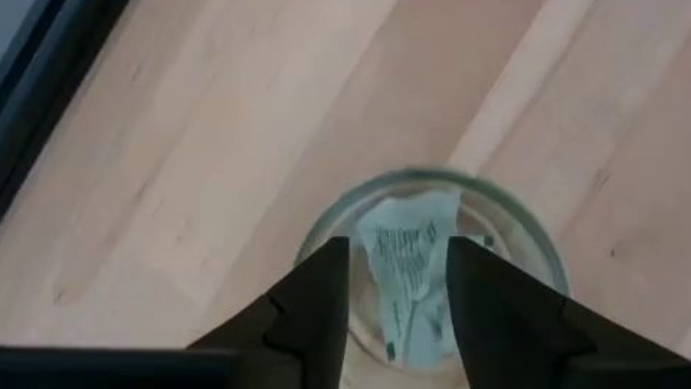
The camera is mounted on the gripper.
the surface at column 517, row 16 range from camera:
16 cm
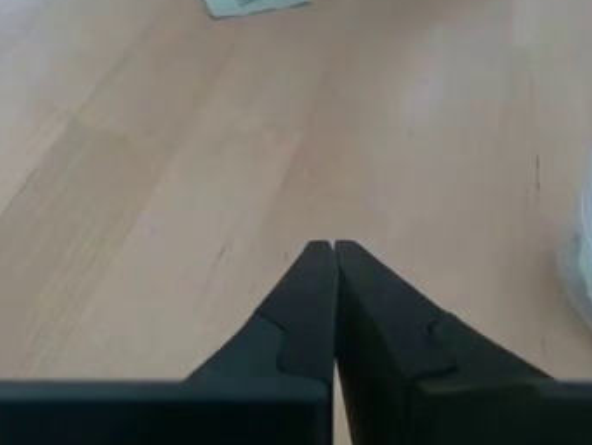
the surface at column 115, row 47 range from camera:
27 cm
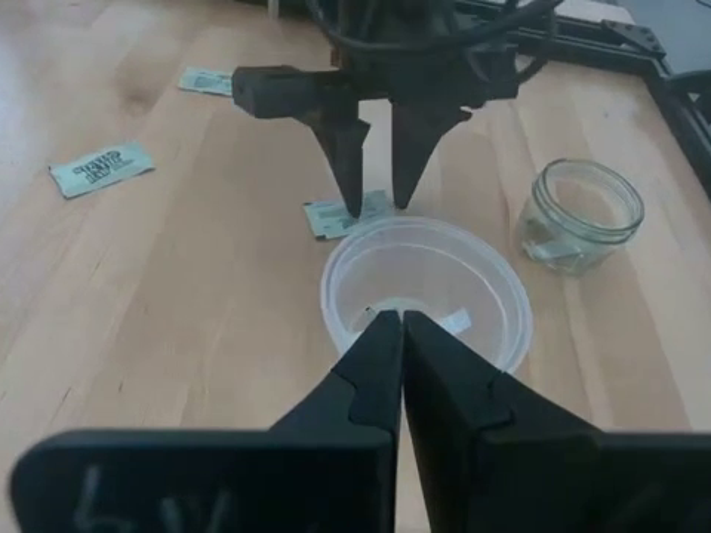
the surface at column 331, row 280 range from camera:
24 cm
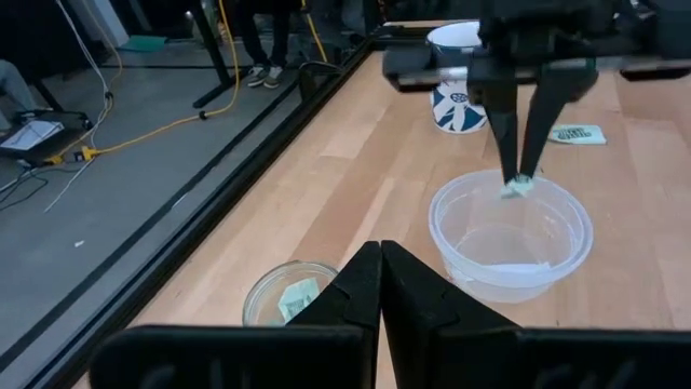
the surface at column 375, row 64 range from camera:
63 cm
